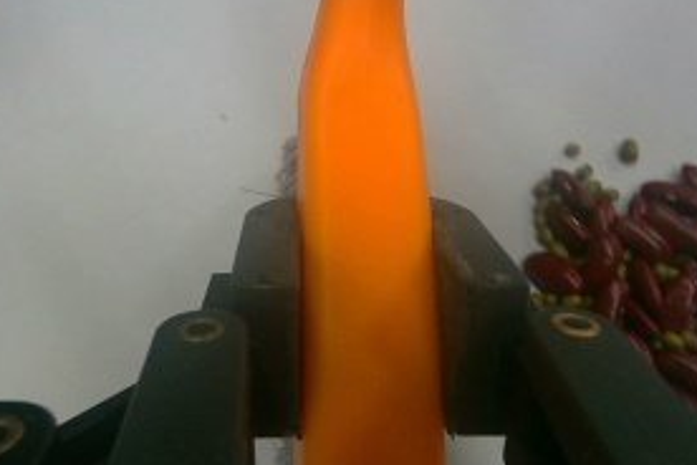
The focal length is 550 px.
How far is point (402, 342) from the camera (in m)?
0.086
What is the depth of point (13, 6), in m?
0.218
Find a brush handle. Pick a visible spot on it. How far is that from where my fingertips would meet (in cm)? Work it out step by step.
Where the fingertips would meet: pixel (357, 292), depth: about 11.2 cm
Brush handle: pixel (372, 446), depth: about 8.3 cm
Ahead = object depth - fingertip depth = 8.3 - 11.2 = -2.9 cm
Right of the fingertips: about 0.0 cm
Down from the fingertips: about 2.1 cm
Distance = sqrt(ahead^2 + right^2 + down^2) = sqrt((-2.9)^2 + 0.0^2 + 2.1^2) = 3.6 cm
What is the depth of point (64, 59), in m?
0.205
